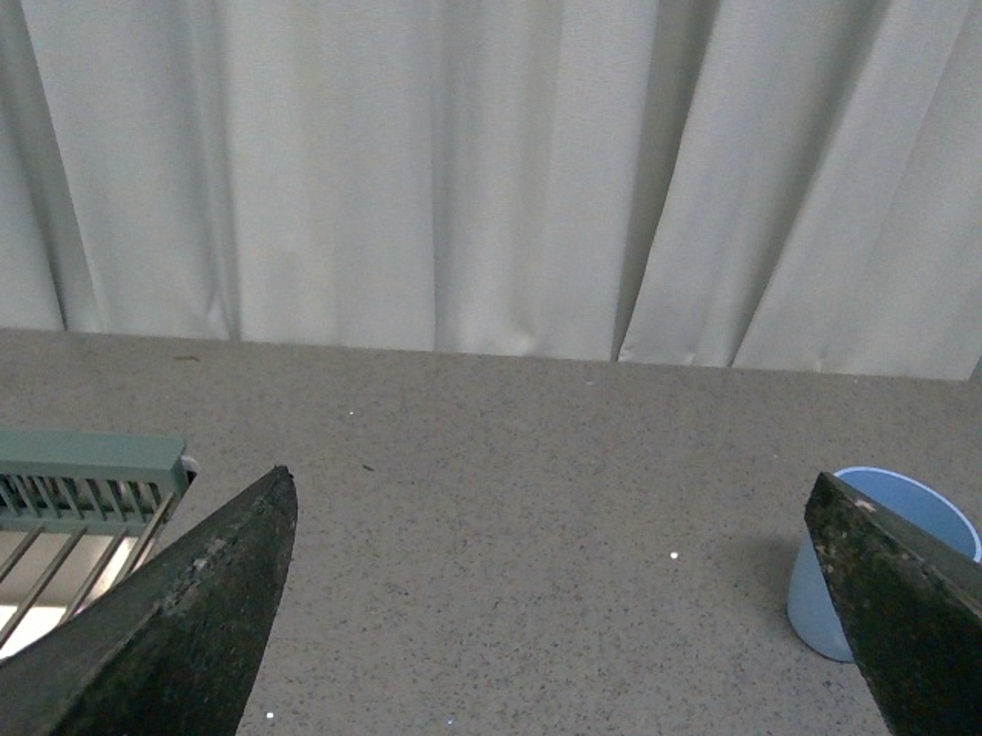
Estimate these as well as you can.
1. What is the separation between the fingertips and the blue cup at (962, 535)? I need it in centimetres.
36.0 centimetres
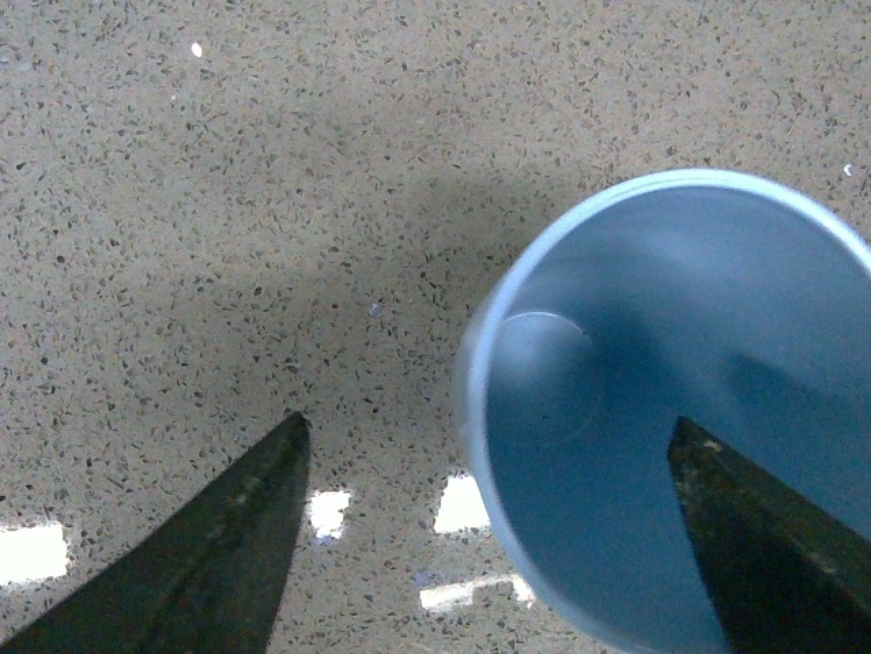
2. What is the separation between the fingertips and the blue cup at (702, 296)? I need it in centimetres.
6.6 centimetres
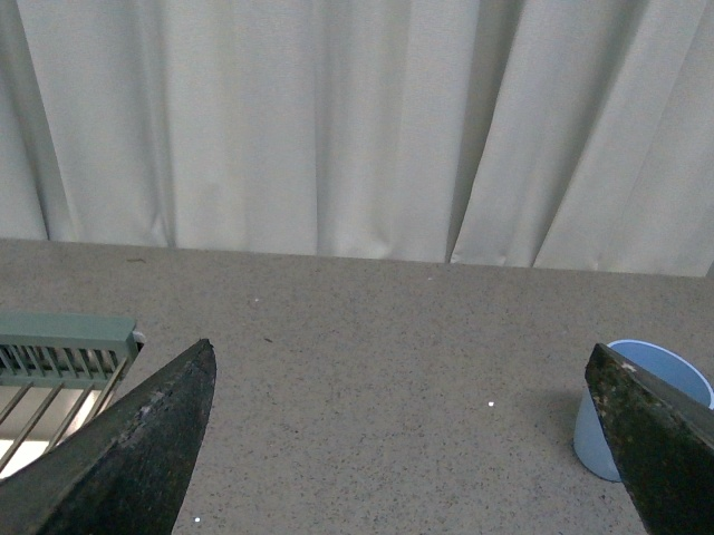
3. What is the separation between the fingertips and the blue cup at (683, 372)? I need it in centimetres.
37.0 centimetres
